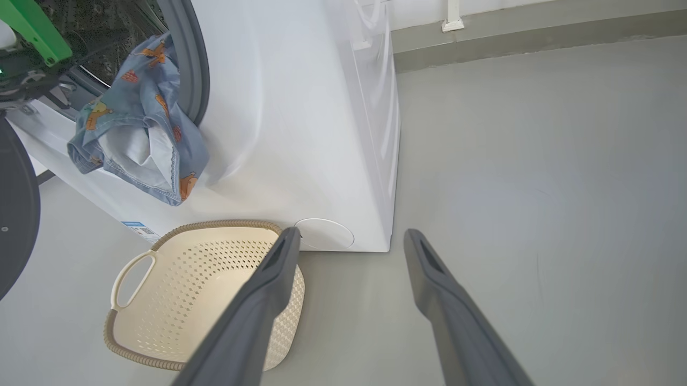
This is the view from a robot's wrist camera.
The segment joining point x=554, y=280 and the washing machine at x=290, y=117 has a length of 39.5 cm.
Relative to the camera, the basket at x=214, y=223 is deeper than point x=554, y=280 by 10.0 cm.
Looking through the camera, the gasket at x=188, y=64 is about 25.2 cm away.
Point x=168, y=314 has a depth from the camera of 44.7 cm.
The distance from the camera to point x=192, y=254 is 48.5 cm.
The washing machine at x=290, y=117 has a depth from the camera of 26.1 cm.
The camera depth at point x=225, y=183 is 36.3 cm.
Given point x=170, y=297 and point x=291, y=113, the farther one from the lens is point x=170, y=297.
